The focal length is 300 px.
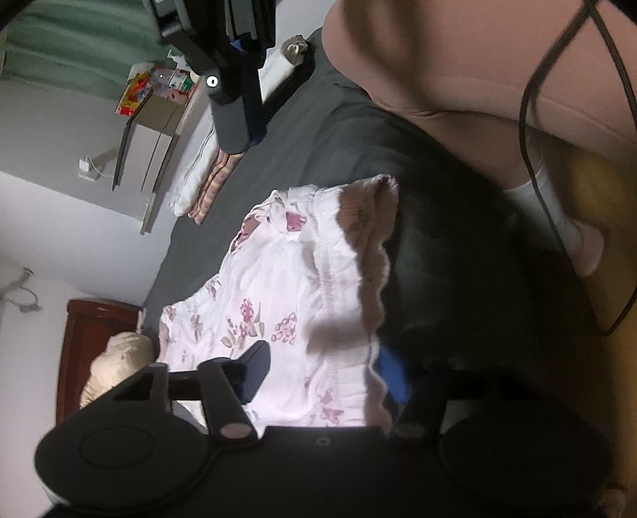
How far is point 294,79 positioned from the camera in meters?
0.435

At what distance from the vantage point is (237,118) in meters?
0.145

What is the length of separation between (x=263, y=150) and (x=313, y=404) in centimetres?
40.0

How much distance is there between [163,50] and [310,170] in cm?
130.6

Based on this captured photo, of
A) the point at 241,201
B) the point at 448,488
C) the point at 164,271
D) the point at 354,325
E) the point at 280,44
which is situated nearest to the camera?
the point at 448,488

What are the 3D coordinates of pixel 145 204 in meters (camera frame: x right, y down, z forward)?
(-0.730, -0.278, 0.992)

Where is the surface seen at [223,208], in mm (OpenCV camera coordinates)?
(-204, -126, 535)

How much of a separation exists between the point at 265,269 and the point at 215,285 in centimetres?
16.7

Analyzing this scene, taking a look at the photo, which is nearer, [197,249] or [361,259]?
[361,259]

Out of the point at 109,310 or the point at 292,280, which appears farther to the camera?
the point at 109,310

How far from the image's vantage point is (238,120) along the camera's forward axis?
5.73 inches

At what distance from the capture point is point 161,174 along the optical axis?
32.24 inches

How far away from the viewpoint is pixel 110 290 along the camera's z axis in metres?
1.599

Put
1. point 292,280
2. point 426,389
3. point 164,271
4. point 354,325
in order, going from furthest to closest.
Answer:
point 164,271, point 292,280, point 354,325, point 426,389

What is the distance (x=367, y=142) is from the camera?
230 mm

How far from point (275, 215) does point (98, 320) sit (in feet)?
6.880

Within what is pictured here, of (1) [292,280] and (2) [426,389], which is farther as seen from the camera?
(1) [292,280]

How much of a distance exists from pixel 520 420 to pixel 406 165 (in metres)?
0.198

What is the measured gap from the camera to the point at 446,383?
0.083m

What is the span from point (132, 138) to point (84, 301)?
1597 mm

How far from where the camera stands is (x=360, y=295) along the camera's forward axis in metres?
0.172

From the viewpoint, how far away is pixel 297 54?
40.2 cm

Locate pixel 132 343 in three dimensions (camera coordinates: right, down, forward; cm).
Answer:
(-65.9, 23.1, 81.8)
